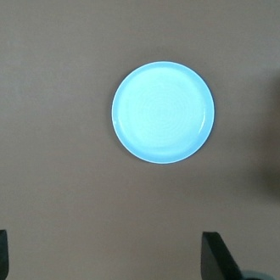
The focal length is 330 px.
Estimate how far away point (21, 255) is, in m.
0.644
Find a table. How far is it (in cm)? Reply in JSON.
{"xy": [103, 244], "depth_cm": 63.8}
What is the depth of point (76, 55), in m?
0.615
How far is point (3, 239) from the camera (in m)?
0.145
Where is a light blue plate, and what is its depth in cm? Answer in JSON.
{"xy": [163, 111], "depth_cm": 61.3}
